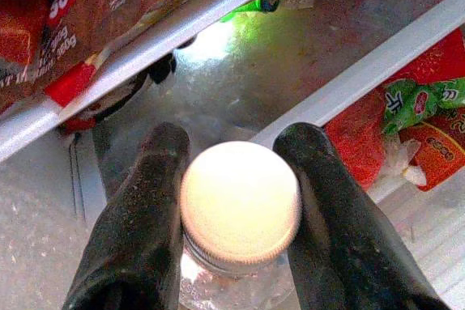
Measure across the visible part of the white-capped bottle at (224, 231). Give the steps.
Actual span ≈ 2.5 cm
Opposite edges: (185, 231), (296, 231)
Span in the image = 296 - 185 = 111 px
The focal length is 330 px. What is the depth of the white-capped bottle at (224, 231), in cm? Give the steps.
Distance = focal length × actual span / span in the image = 330 × 2.5 / 111 = 7.4 cm
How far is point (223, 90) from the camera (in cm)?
37.7
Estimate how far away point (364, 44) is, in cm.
29.6
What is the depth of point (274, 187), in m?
0.077
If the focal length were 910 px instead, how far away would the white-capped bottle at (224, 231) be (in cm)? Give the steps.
Distance = focal length × actual span / span in the image = 910 × 2.5 / 111 = 20.5 cm
